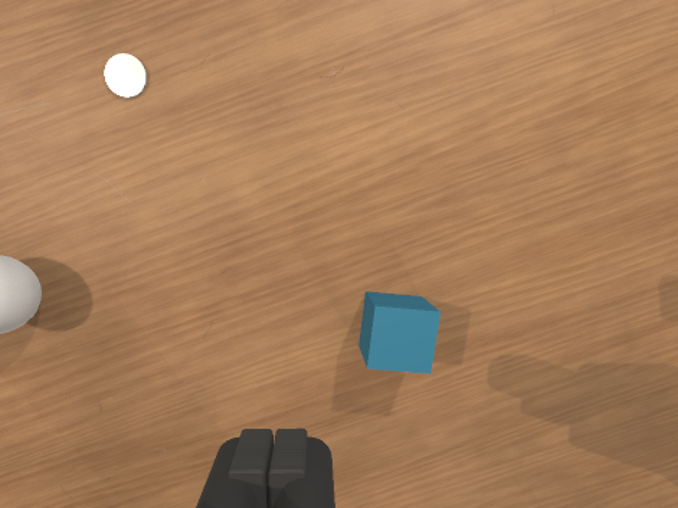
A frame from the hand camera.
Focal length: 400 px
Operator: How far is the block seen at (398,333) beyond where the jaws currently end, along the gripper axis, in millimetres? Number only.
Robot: 115
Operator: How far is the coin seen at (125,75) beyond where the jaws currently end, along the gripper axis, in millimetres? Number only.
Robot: 144
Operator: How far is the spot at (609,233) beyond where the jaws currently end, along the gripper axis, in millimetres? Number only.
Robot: 153
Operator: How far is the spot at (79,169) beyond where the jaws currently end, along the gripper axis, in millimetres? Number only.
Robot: 145
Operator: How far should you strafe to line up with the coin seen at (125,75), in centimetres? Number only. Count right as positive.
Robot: -9.1
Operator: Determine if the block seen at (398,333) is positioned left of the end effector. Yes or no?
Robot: No
